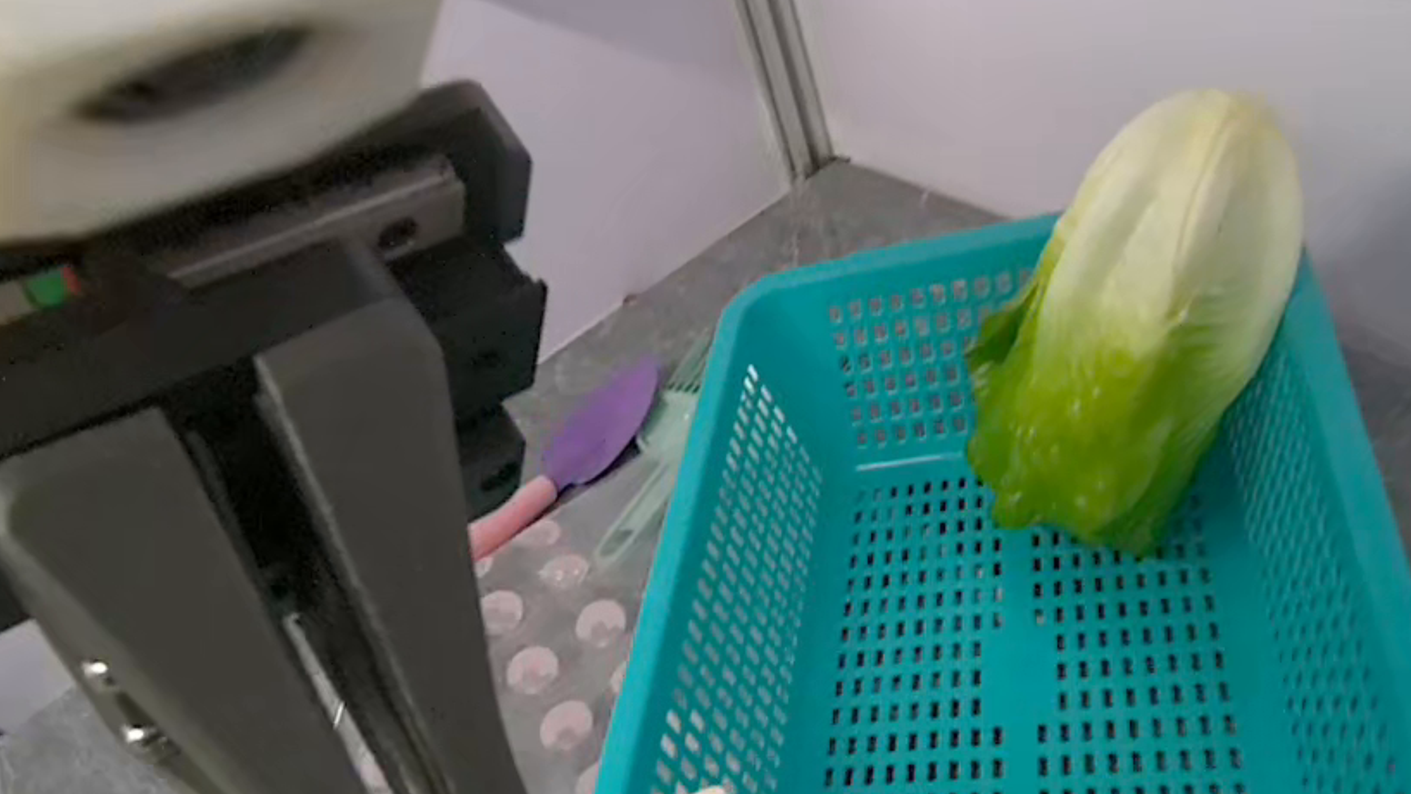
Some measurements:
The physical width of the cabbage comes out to 9.4 centimeters.
